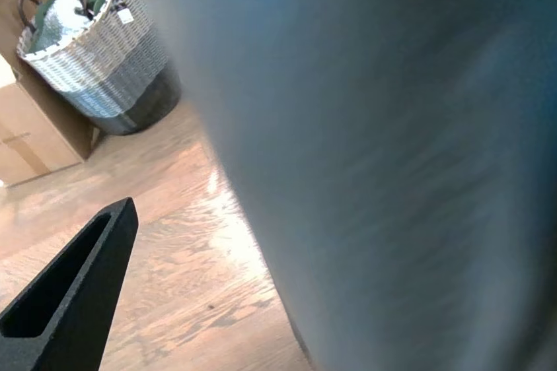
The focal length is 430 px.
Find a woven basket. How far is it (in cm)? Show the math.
Position in the image: (106, 67)
Endpoints: (82, 30), (128, 132)
Apparent size = √((128 - 82)² + (132 - 30)²) = 112 px
Actual size ≈ 33.9 cm
Distance = focal length × actual size / apparent size = 430 × 33.9 / 112 = 130.2 cm
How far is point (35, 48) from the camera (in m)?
1.203
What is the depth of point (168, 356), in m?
0.869
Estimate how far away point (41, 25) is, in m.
1.260
